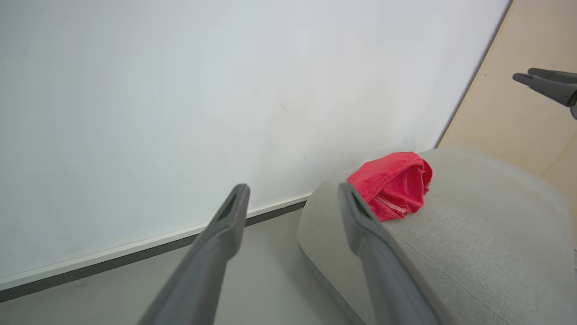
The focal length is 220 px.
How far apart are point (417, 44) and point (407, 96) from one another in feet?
0.742

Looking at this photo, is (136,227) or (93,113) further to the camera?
(136,227)

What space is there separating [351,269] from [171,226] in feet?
1.684

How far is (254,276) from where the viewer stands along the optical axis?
659 mm

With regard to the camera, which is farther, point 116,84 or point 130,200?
point 130,200

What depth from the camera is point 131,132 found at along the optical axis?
457 millimetres

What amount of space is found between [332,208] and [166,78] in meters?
0.471

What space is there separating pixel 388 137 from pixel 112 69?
1104 millimetres

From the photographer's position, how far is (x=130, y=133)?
1.500 ft

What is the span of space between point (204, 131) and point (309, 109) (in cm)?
33.8

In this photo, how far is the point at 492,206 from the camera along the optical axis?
524mm

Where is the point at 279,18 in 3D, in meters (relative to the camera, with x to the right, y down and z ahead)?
(-0.023, -0.370, 0.515)

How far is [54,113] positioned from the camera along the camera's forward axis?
0.367 metres

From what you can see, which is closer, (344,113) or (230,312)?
(230,312)

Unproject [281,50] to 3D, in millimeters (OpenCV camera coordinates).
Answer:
(-21, -315, 559)

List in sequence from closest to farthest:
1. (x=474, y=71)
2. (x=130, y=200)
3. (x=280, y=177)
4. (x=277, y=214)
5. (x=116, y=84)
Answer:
(x=116, y=84) < (x=130, y=200) < (x=280, y=177) < (x=277, y=214) < (x=474, y=71)

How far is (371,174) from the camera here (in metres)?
0.508

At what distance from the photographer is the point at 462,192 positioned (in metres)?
0.565

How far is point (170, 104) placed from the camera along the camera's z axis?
0.475 m

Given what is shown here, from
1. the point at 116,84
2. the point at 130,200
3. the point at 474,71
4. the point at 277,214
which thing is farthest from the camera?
the point at 474,71

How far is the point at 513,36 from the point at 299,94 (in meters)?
1.368

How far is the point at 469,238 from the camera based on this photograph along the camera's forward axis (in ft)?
1.416

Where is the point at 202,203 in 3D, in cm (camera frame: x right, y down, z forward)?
(-26.2, 9.1, 66.1)
